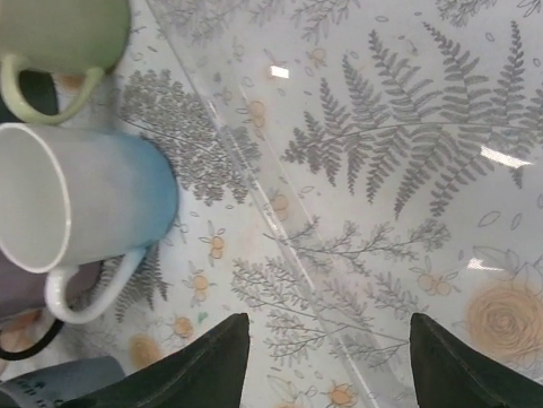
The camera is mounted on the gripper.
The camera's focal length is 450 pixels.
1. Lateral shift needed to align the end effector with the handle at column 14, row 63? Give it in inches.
7.4 in to the left
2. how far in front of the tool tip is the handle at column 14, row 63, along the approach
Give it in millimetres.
177 mm
